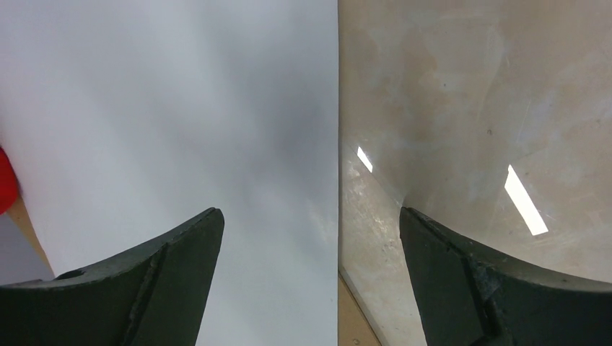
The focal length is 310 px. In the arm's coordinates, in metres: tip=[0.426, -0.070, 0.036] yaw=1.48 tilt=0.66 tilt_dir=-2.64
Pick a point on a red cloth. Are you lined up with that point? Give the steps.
Red cloth: at (9, 187)
Going straight down, the gripper lands at: (323, 200)
Offset right in the image ≈ -0.283 m
Offset up in the image ≈ -0.034 m, after correcting for the viewing angle (in raw pixels, the point is above the landing spot)
Image right, in the arm's axes = (cos(yaw), sin(yaw)) = (cos(1.48), sin(1.48)) = (0.091, 0.996)
Image up, in the arm's axes = (-sin(yaw), cos(yaw)) = (-0.996, 0.091)
Move = offset right * image right + offset up * image up = -0.283 * (0.091, 0.996) + (-0.034) * (-0.996, 0.091) = (0.008, -0.285) m
New position = tip + move = (0.426, -0.070) + (0.008, -0.285) = (0.434, -0.355) m
Distance to move = sqrt(0.008^2 + (-0.285)^2) = 0.285 m
Lined up (within 0.02 m)? 0.285 >= 0.02, so no
